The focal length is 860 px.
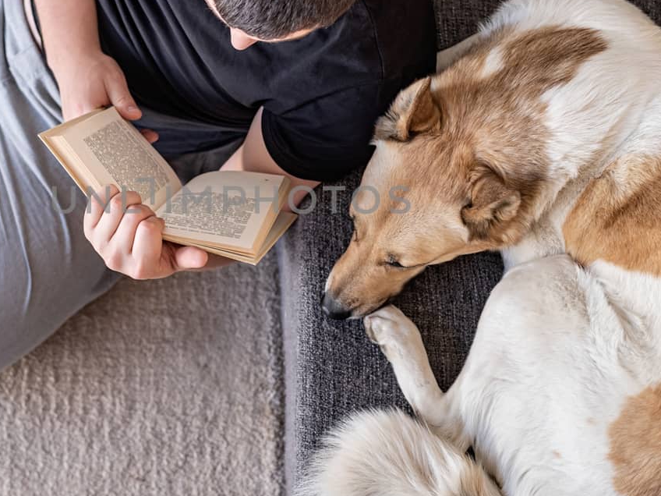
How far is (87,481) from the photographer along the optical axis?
1.76m

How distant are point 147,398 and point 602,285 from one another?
95 cm

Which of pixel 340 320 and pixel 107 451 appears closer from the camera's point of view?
pixel 340 320

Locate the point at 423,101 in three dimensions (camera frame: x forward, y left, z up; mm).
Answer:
(1349, -143, 229)

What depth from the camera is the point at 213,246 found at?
51.1 inches

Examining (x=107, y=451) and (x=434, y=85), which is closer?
(x=434, y=85)

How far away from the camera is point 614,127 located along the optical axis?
1393 mm

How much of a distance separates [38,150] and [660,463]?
1.12 metres

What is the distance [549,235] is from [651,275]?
18 cm

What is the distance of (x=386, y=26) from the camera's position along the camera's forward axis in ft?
4.07

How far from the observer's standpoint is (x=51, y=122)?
147 centimetres

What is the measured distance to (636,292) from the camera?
4.58 feet

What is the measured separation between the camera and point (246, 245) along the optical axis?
50.7 inches

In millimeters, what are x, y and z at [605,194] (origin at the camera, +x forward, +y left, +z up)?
(1430, -436, 88)

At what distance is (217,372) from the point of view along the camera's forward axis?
73.2 inches

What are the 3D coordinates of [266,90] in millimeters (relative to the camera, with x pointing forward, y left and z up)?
(1308, 99, 243)

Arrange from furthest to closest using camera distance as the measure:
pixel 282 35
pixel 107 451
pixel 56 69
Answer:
pixel 107 451, pixel 56 69, pixel 282 35

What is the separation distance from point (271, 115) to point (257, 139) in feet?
0.21

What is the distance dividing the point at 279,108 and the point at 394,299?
41 cm

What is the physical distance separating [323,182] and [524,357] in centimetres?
44

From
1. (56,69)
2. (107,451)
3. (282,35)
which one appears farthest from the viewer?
(107,451)

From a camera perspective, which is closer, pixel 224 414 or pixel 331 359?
pixel 331 359

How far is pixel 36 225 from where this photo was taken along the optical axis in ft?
4.84
